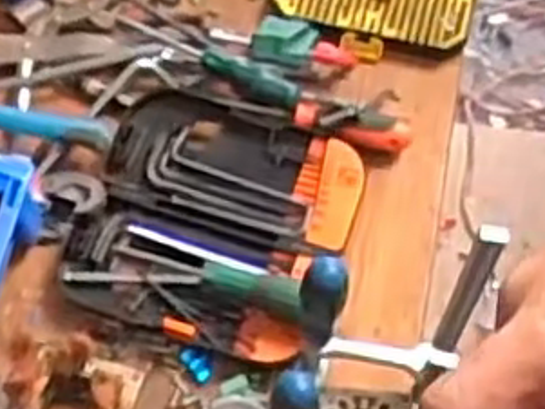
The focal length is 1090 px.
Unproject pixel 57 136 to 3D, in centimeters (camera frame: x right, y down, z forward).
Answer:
(-18.6, -5.9, 95.4)

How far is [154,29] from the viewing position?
1.025 meters

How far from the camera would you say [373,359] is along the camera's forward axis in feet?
2.729

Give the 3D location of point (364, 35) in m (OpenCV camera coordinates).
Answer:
(0.087, -0.159, 1.013)

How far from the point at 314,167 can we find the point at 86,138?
0.650 ft

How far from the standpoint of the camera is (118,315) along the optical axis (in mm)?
904

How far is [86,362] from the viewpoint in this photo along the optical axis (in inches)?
33.71

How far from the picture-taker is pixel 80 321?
2.975ft

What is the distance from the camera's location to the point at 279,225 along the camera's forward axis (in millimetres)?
918

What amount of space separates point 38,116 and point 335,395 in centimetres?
34.5

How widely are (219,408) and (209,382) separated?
4.3 cm

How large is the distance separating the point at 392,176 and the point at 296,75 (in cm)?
13.1

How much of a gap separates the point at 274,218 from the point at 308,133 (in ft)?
0.294

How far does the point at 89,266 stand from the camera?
916 mm

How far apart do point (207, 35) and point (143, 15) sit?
0.066m

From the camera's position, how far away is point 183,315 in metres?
0.889

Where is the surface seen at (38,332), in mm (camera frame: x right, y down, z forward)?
(-184, 99, 892)

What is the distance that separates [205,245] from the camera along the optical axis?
917 millimetres
